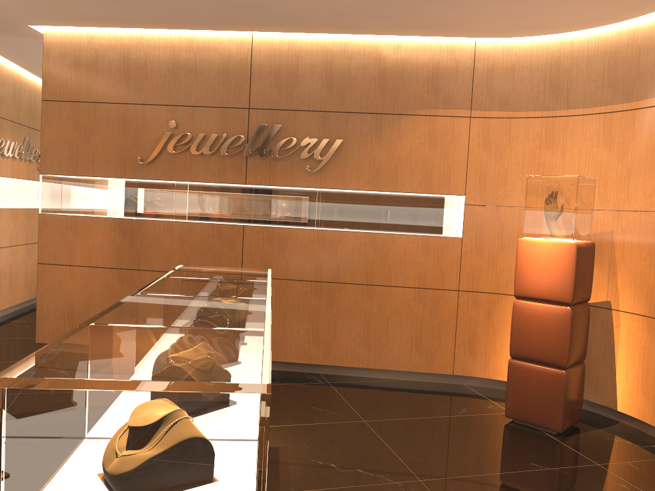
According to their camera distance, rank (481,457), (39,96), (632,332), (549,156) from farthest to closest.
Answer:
(39,96), (549,156), (632,332), (481,457)

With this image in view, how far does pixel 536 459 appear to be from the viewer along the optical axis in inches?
154

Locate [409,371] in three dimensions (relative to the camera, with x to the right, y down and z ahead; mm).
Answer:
(802, 1235, 5575)

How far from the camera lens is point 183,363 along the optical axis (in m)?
1.41

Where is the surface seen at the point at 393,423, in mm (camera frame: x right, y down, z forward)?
(513, 1394, 4438)

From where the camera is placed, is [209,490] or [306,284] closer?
[209,490]

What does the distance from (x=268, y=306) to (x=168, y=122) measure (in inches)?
154

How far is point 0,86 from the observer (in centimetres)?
714

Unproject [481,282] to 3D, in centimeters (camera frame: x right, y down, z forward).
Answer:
(149, 35, 545)

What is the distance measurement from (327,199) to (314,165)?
0.35 meters

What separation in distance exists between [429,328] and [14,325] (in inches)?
204

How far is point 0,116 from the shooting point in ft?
23.6

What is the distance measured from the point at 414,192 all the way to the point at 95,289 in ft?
11.1

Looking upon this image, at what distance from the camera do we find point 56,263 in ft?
19.1

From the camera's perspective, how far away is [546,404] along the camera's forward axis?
172 inches

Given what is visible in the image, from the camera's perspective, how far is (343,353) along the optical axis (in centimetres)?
562

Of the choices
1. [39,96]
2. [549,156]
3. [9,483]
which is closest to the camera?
[9,483]

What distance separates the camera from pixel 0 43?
6367 millimetres

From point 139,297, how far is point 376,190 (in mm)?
3488

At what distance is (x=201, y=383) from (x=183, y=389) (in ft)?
0.13

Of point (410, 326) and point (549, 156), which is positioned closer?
point (549, 156)

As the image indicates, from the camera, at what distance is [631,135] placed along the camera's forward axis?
184 inches

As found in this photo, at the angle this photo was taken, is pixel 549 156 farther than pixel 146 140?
No
